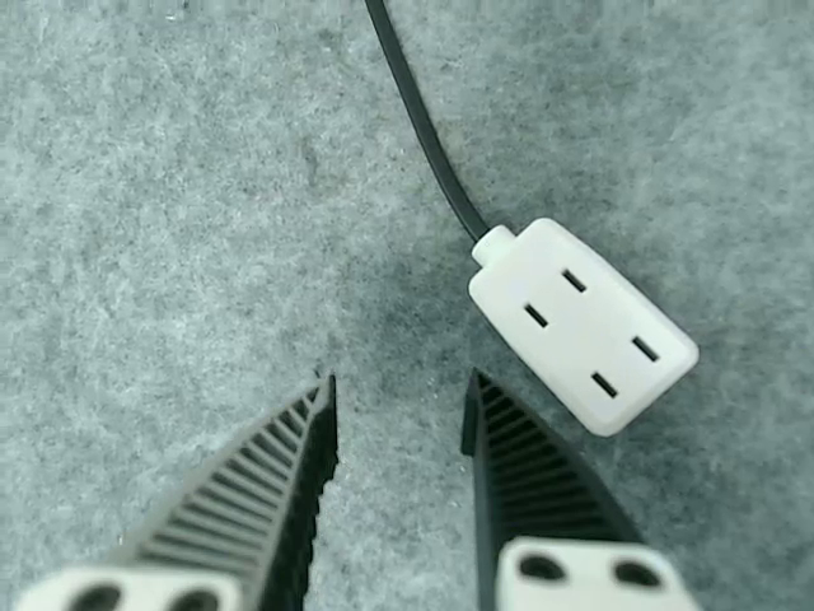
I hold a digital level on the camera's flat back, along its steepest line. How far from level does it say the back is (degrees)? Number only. 14
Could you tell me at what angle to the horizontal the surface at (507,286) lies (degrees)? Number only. 8
